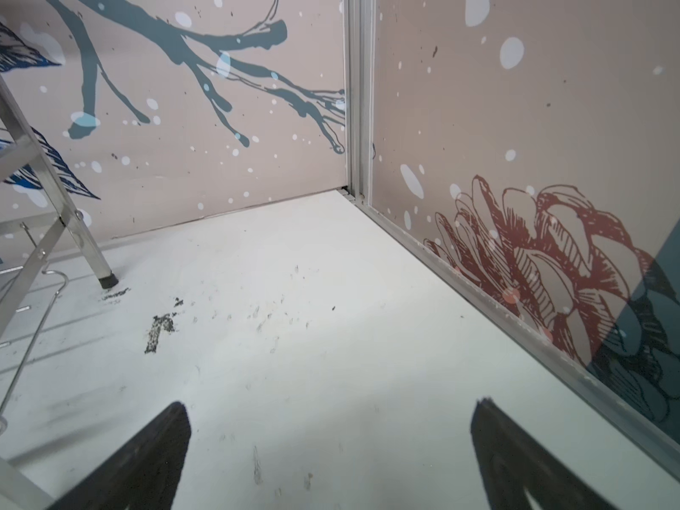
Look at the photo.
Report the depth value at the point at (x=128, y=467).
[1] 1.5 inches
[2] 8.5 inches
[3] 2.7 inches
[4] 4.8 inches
[3]
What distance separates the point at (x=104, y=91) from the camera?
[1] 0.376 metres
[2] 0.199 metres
[1]
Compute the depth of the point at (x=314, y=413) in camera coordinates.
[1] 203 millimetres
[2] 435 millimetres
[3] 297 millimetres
[1]
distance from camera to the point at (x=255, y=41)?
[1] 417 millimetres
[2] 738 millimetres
[1]
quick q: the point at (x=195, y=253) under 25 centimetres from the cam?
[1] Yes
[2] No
[2]
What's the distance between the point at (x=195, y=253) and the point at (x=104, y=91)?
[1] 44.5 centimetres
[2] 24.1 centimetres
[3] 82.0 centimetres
[2]
